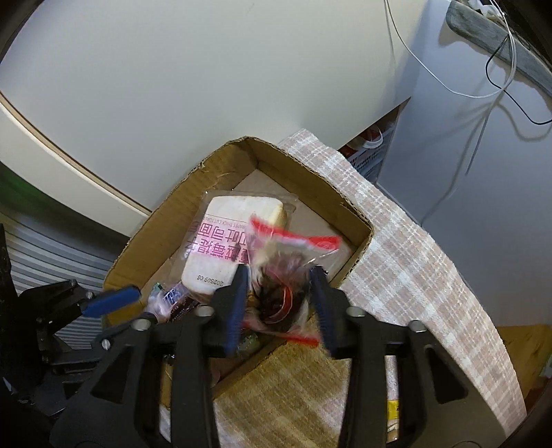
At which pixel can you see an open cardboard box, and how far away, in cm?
[155, 234], 20.6 cm

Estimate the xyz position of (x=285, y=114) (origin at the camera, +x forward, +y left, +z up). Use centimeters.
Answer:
(25.1, -1.0, 13.3)

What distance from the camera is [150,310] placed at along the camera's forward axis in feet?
0.67

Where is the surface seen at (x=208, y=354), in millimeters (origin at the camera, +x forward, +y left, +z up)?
(60, 24, -48)

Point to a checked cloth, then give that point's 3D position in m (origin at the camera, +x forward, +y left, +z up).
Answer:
[396, 258], at (0.187, -0.120, -0.041)

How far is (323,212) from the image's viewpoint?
205 mm

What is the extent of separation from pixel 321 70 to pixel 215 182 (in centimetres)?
19.6

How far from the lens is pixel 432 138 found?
17.88 inches

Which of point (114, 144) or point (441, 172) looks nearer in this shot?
point (114, 144)

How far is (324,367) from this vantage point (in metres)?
0.17

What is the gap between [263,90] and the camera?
0.20m

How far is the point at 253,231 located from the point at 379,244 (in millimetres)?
126

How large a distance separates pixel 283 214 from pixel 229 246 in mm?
56

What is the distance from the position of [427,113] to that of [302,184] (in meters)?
0.50

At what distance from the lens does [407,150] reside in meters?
0.58

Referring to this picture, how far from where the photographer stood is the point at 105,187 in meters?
0.16

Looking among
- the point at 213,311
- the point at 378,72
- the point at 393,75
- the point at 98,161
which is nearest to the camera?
the point at 213,311

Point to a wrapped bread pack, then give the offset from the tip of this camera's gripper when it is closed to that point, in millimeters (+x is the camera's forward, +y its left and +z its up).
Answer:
(227, 248), offset (47, 43, 10)

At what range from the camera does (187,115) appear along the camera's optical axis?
6.74 inches

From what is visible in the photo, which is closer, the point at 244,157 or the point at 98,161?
the point at 98,161
